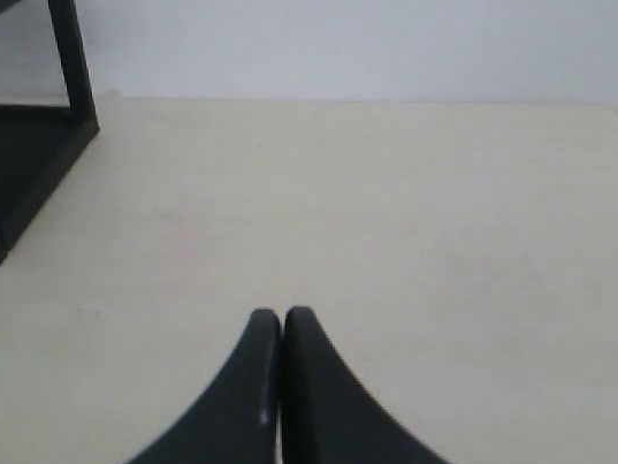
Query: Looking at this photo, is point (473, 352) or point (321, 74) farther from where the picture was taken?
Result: point (321, 74)
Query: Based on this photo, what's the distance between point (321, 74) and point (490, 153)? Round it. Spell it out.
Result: eight inches
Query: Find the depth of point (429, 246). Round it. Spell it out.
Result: eighteen inches
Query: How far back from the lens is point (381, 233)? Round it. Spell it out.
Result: nineteen inches
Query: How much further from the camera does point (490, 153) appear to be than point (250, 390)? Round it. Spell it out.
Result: twenty inches
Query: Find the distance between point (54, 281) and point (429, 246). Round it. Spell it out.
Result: eleven inches
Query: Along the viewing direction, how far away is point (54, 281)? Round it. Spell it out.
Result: sixteen inches
